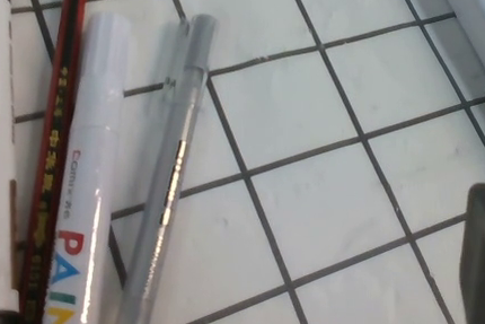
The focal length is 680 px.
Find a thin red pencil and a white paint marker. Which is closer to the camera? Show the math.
Thin red pencil: pixel (60, 105), depth ≈ 21.7 cm
White paint marker: pixel (72, 307), depth ≈ 18.4 cm
Depths: 18.4 < 21.7
Closer: white paint marker
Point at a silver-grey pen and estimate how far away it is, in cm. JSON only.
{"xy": [150, 248], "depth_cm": 20.5}
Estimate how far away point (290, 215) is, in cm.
22.8
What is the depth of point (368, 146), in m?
0.248
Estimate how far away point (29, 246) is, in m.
0.196
